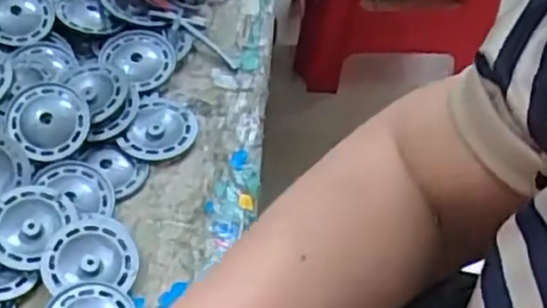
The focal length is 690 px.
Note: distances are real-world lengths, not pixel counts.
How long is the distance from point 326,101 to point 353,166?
3.458ft

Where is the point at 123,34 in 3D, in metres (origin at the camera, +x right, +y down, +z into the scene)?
(-0.117, -0.094, 0.538)

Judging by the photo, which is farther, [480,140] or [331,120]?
[331,120]

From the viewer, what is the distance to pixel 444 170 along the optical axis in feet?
1.05

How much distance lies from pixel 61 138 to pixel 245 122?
132 millimetres

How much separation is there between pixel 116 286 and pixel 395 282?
0.541 ft

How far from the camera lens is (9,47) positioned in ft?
1.67

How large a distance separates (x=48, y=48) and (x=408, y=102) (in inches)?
11.73

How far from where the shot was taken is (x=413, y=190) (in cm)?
32.0

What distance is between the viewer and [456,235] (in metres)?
0.32

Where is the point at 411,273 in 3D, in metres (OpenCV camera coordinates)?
(0.062, 0.054, 0.322)

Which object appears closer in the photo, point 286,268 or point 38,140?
point 286,268

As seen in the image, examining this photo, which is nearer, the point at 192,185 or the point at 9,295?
the point at 9,295

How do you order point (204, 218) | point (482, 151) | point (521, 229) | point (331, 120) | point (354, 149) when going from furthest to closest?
point (331, 120), point (204, 218), point (354, 149), point (482, 151), point (521, 229)

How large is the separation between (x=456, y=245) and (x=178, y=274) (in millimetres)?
170

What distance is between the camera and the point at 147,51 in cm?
52.9

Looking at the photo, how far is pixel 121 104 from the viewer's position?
0.48 m

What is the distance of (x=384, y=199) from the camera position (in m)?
0.32

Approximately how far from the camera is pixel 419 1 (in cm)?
172.1

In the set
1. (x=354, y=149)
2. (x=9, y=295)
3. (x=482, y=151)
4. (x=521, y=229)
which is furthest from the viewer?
(x=9, y=295)

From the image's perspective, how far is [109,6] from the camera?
54.3cm

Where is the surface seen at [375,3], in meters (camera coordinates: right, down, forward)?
(0.233, -0.353, 1.726)

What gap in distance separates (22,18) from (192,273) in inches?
9.91
